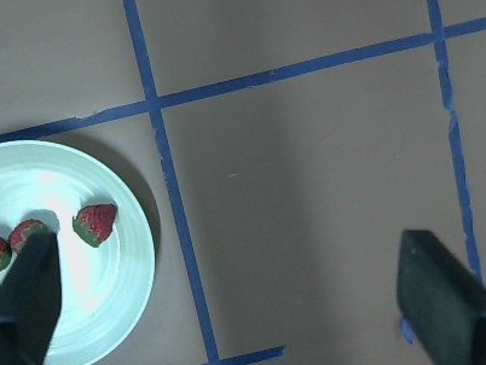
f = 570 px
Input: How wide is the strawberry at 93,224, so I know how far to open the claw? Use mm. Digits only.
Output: 29
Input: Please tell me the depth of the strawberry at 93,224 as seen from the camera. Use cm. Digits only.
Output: 44.0
